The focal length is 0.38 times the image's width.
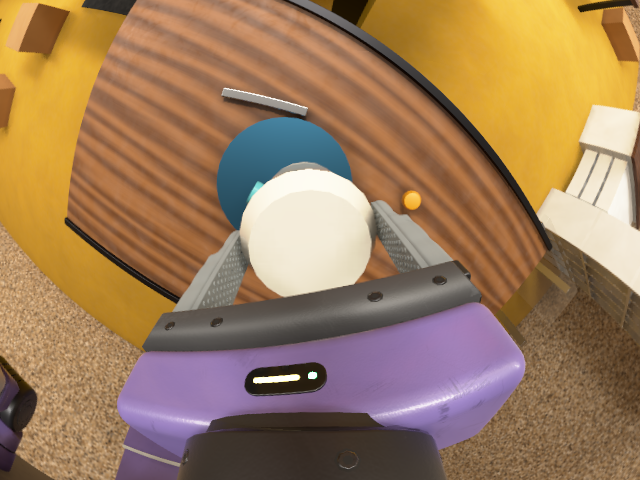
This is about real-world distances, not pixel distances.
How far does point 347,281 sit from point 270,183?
84mm

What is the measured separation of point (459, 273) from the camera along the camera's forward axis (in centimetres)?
6.7

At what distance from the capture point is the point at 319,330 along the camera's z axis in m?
0.061

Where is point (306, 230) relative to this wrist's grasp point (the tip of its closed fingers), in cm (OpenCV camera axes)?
(0.0, 0.2, -3.7)

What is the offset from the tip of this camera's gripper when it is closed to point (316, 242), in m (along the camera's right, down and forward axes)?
(0.006, 0.009, -0.033)

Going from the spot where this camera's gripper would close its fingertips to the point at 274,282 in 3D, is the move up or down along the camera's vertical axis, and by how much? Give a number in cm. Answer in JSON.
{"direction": "down", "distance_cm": 3.7}

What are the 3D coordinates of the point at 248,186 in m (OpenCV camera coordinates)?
(-0.133, -0.099, 0.431)

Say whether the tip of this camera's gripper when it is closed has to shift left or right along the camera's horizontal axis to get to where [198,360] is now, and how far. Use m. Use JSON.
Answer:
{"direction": "left", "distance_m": 0.025}

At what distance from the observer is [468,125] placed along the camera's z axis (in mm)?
414

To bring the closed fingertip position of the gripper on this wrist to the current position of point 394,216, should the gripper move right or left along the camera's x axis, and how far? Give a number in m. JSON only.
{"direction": "right", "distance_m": 0.054}

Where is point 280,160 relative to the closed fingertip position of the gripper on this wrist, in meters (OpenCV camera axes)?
(-0.062, -0.134, 0.228)

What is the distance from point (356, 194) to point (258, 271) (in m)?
0.082

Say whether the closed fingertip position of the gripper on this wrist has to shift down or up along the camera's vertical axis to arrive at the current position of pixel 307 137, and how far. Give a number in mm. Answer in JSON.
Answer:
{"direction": "up", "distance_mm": 172}

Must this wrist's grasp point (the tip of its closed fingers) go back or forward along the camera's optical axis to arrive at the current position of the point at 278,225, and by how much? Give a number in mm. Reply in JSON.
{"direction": "back", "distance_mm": 40}

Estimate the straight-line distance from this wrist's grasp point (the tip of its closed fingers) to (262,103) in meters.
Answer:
0.333

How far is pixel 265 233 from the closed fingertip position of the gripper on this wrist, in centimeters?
4.6

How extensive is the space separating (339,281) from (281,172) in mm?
118

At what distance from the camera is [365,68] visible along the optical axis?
14.87 inches

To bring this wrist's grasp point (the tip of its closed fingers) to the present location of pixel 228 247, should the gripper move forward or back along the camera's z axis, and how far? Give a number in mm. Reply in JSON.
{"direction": "back", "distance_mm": 30}

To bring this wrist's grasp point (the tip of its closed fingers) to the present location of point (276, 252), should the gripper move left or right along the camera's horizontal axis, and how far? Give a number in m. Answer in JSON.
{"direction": "left", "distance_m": 0.019}
